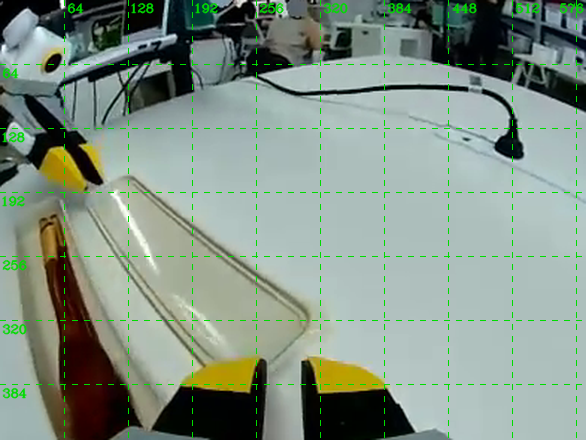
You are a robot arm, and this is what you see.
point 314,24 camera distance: 80.8 inches.
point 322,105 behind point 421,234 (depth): 9.0 inches.
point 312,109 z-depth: 15.9 inches.
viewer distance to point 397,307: 5.9 inches.
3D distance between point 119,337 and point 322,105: 15.0 inches.
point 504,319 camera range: 5.2 inches.
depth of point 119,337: 5.5 inches.
